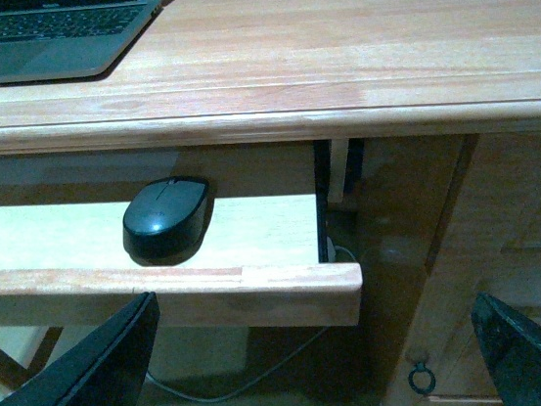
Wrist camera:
Q: How far from the camera would you say point x=67, y=248 is? A rough figure will do. Answer in a sentence.
A: The depth is 305 millimeters.
Q: What's the depth of point x=155, y=6 in this frame? A rough figure will do. Tell me briefly.
A: 477 millimeters.
Q: Quick check: how far is point x=533, y=251 from point x=155, y=6? A rough figure will do. Tell me briefly.
A: Looks like 502 millimeters.
Q: Would you say point x=193, y=107 or point x=441, y=182 is farther from the camera? Answer in a sentence.
A: I think point x=441, y=182.
